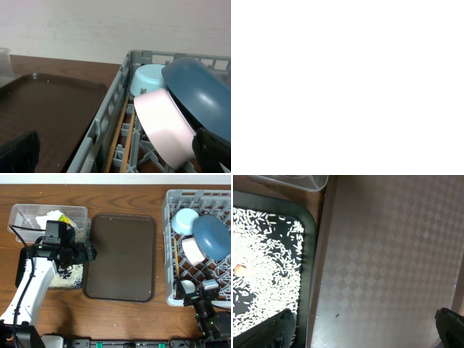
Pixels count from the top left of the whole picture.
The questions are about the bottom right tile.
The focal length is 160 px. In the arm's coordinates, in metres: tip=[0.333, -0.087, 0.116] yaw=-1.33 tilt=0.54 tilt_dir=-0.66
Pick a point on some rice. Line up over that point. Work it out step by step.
Rice: pixel (252, 257)
Spot straight below the gripper: (323, 276)
Error right in the image ~ -0.077 m
Error up in the image ~ 0.028 m
Image right, in the arm's axes = (cos(yaw), sin(yaw)) = (cos(-1.33), sin(-1.33)) = (0.238, -0.971)
Image up, in the arm's axes = (-sin(yaw), cos(yaw)) = (0.971, 0.238)
Move = error right * image right + error up * image up = -0.077 * (0.238, -0.971) + 0.028 * (0.971, 0.238) = (0.009, 0.081) m
Target = tip + move = (0.333, -0.087) + (0.009, 0.081) = (0.342, -0.006) m
Distance to move = sqrt(0.009**2 + 0.081**2) = 0.081 m
Lined up before moving (within 0.02 m)? 0.081 >= 0.02, so no
